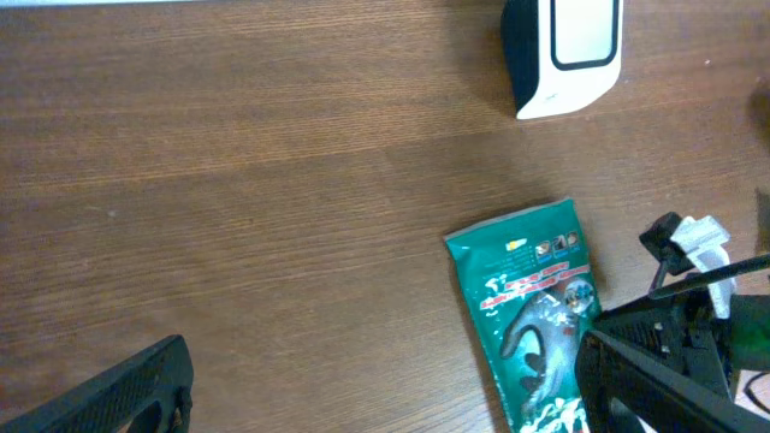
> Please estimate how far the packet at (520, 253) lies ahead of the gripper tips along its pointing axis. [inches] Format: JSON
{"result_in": 9.7}
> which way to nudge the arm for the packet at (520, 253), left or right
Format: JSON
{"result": "right"}
